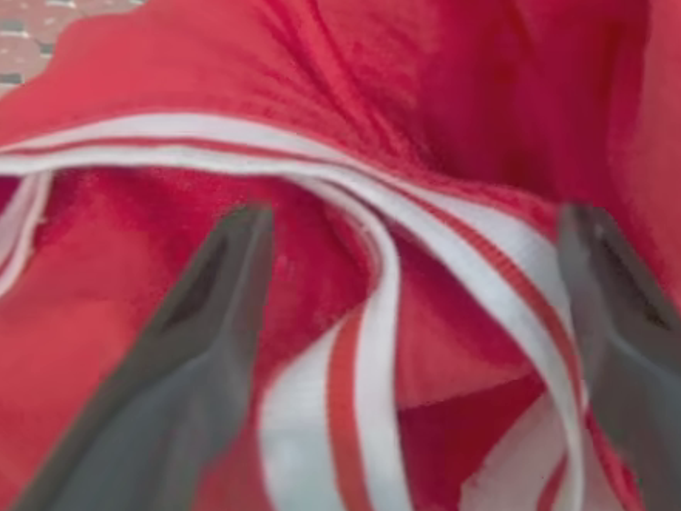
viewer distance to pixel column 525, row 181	0.12 meters
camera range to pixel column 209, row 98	0.12 meters
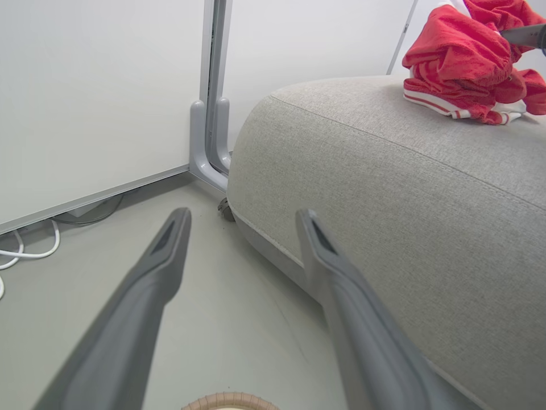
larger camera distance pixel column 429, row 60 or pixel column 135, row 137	Pixel column 135, row 137
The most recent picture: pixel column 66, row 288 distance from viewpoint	0.45 meters
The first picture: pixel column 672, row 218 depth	0.10 meters
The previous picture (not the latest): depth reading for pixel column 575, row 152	0.12 meters
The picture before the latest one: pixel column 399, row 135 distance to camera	0.13 meters
